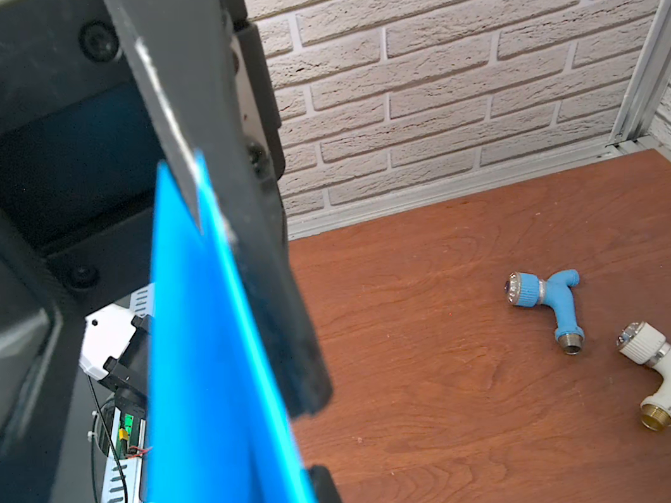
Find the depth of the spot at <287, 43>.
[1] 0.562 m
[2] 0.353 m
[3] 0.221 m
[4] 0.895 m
[1] 0.562 m
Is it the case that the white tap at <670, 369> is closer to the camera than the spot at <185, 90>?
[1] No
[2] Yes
[1] No
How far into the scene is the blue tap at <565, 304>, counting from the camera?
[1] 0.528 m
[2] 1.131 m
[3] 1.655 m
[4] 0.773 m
[1] 0.528 m
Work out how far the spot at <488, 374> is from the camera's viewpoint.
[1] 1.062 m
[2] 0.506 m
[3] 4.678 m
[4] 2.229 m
[2] 0.506 m
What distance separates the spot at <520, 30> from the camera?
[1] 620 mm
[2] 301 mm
[1] 620 mm
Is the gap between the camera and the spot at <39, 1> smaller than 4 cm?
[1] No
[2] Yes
[1] No
